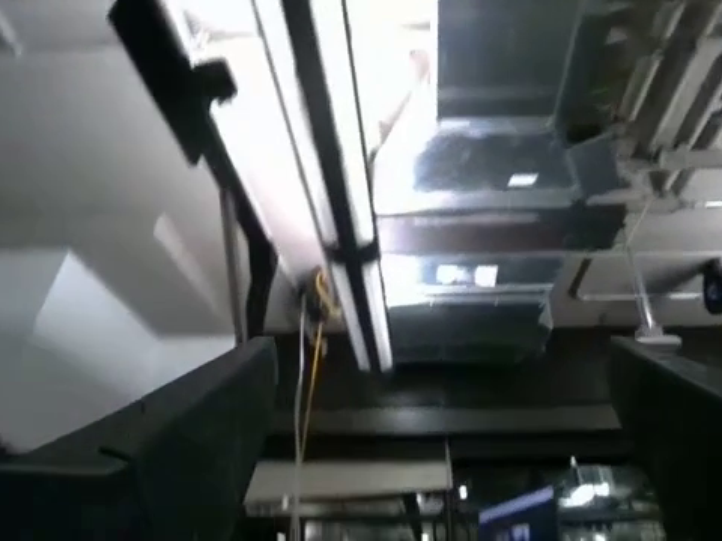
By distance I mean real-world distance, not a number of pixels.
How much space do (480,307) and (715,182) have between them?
1410 mm

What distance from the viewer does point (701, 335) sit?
348.0 centimetres

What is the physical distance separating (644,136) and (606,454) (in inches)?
91.29

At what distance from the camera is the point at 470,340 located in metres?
3.23

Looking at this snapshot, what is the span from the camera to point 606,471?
3366 millimetres

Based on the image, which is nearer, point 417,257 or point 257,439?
point 257,439

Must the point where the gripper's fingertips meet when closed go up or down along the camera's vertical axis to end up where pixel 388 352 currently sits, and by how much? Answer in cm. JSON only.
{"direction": "down", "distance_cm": 40.4}

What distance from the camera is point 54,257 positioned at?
2.52 meters

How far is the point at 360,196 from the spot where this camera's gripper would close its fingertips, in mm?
1458

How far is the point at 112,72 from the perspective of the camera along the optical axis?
1860 millimetres

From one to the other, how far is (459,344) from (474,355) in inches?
7.63

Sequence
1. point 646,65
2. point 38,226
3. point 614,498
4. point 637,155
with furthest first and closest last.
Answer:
1. point 614,498
2. point 38,226
3. point 637,155
4. point 646,65

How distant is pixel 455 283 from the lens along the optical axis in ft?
8.84

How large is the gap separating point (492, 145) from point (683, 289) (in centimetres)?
230.0

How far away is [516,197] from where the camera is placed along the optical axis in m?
2.12

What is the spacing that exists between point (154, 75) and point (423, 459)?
3.34 meters

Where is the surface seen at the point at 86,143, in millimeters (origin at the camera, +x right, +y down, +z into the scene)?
(-1160, -540, 2156)

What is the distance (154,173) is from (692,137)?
246.6 cm

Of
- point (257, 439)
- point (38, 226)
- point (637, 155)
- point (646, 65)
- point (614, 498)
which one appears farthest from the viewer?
point (614, 498)

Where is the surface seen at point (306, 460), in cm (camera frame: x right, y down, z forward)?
(-39.3, 139.6, 360.5)

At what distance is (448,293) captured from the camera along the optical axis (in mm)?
2781

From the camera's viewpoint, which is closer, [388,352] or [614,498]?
[388,352]

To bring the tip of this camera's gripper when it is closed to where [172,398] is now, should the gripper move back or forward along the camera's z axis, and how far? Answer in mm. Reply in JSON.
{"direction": "back", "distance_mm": 29}

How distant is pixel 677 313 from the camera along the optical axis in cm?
341.1

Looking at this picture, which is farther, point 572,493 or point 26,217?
point 572,493

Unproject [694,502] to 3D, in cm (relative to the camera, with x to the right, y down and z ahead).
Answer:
(5.6, 3.9, 7.6)

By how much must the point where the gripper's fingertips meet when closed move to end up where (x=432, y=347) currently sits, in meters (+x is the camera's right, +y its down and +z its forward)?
(0.483, 0.519, 3.240)
